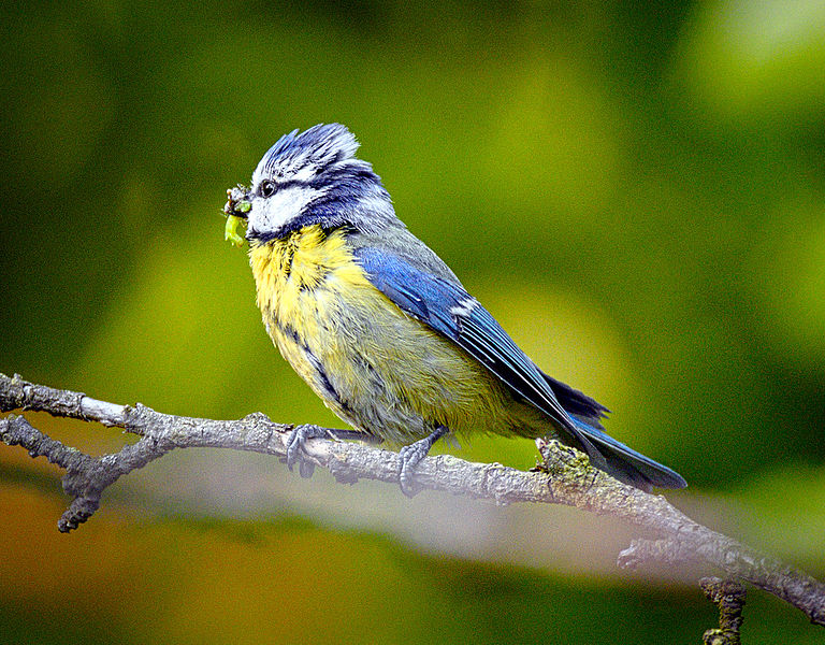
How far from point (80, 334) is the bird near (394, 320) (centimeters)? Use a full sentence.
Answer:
In the real scene, the bird near (394, 320) and point (80, 334) are separated by 8.2 cm, point to point.
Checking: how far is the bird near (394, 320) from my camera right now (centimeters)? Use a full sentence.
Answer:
In camera coordinates, the bird near (394, 320) has a depth of 21.8 cm.
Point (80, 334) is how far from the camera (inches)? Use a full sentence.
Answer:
The range from the camera to point (80, 334) is 10.0 in.
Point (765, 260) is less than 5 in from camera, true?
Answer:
no
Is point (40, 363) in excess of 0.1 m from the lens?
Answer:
yes
